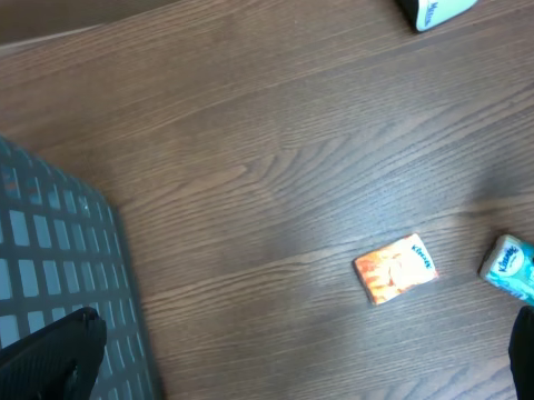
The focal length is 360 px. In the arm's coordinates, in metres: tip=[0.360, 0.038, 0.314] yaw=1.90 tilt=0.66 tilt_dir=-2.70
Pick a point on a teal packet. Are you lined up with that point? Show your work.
Teal packet: pixel (511, 272)
Going straight down, the gripper lands at: (319, 286)
Offset right in the image ≈ 0.196 m
Offset up in the image ≈ 0.015 m
Image right, in the arm's axes = (cos(yaw), sin(yaw)) = (cos(1.90), sin(1.90)) = (-0.323, 0.946)
Image up, in the arm's axes = (-sin(yaw), cos(yaw)) = (-0.946, -0.323)
Move = offset right × image right + offset up × image up = 0.196 × (-0.323, 0.946) + 0.015 × (-0.946, -0.323) = (-0.077, 0.181) m
New position = tip + move = (0.360, 0.038) + (-0.077, 0.181) = (0.283, 0.219) m
Length of the move = √((-0.077)² + 0.181²) = 0.197 m
Lined up (within 0.02 m)? 0.197 ≥ 0.02, so no
